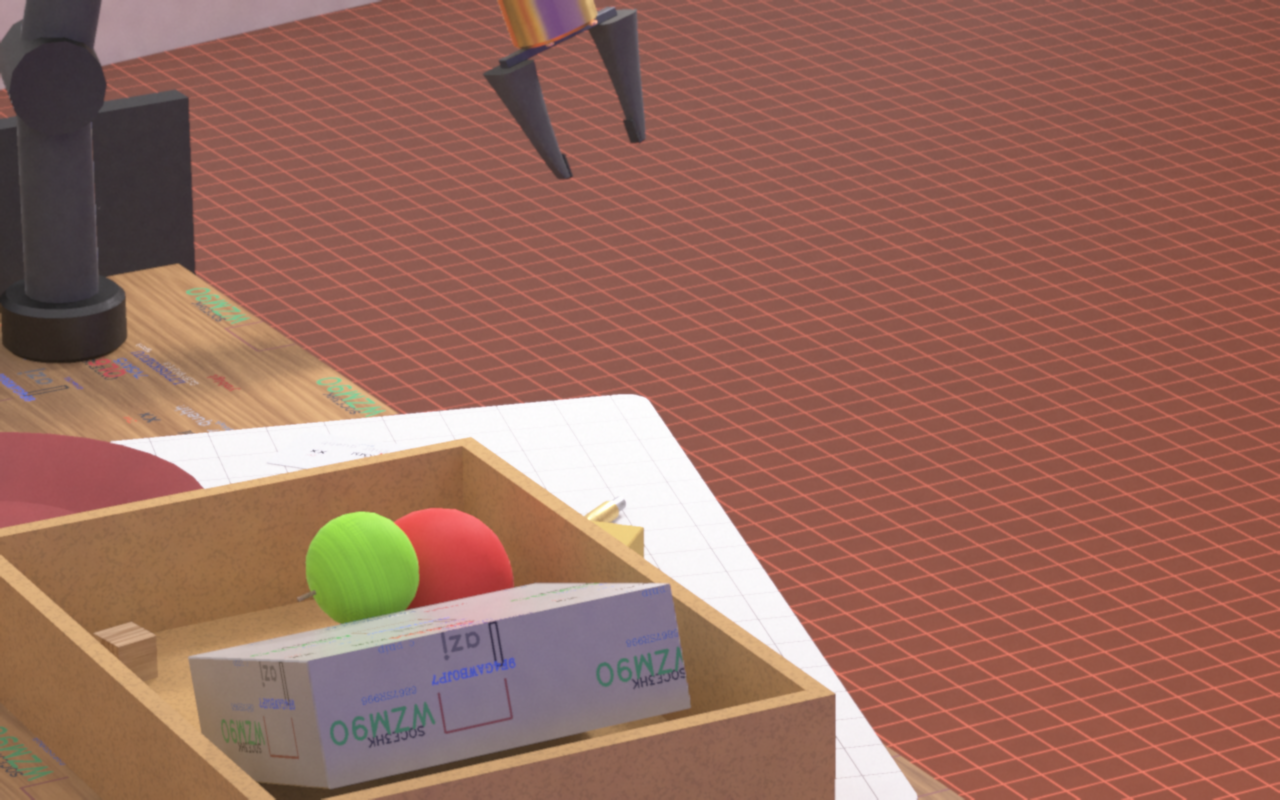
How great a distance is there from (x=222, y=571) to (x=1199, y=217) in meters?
2.718

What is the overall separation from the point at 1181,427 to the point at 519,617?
2375 mm

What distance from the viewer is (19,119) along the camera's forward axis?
3275 millimetres

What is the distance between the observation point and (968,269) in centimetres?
535.3

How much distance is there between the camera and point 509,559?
2.928 metres

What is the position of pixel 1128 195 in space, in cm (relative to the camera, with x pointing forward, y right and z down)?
(556.4, 50.1, -21.0)

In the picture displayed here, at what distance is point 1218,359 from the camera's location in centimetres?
510.8

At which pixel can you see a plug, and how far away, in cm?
(607,510), 304.1 cm

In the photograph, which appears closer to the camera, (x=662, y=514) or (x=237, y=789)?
(x=237, y=789)

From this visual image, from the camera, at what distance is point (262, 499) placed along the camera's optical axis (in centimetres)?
290.8

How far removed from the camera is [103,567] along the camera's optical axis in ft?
9.432

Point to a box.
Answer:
[442,682]

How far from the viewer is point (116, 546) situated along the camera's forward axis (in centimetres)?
287.5

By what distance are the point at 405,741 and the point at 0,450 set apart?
58.4cm

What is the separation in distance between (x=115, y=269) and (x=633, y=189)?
7.118 ft

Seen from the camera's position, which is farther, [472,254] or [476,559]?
[472,254]

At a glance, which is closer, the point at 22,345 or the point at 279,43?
the point at 22,345

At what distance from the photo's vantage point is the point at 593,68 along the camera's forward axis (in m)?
5.992

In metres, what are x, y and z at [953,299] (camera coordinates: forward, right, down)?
(5.271, 0.305, -0.098)
